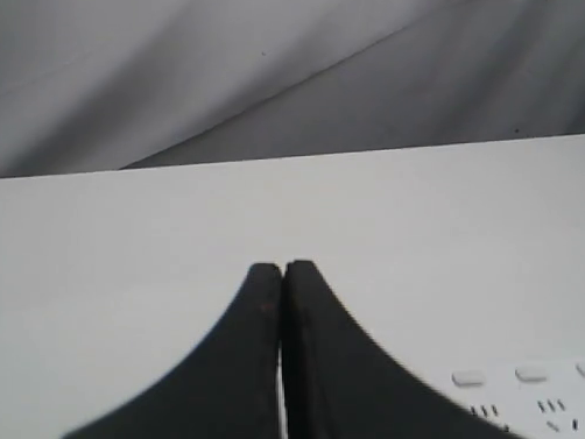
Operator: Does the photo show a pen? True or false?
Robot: false
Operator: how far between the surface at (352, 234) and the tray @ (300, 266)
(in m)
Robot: The camera can't see the tray from here.
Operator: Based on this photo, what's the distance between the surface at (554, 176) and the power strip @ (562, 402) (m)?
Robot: 0.392 m
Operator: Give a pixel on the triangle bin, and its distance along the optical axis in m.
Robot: I can't tell, because I don't see any triangle bin.
